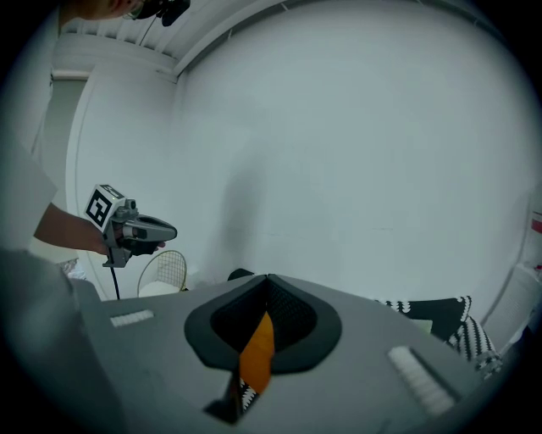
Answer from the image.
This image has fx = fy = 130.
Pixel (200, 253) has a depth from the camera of 1248 mm.
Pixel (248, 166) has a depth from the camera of 838 mm.
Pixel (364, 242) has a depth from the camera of 575 mm.
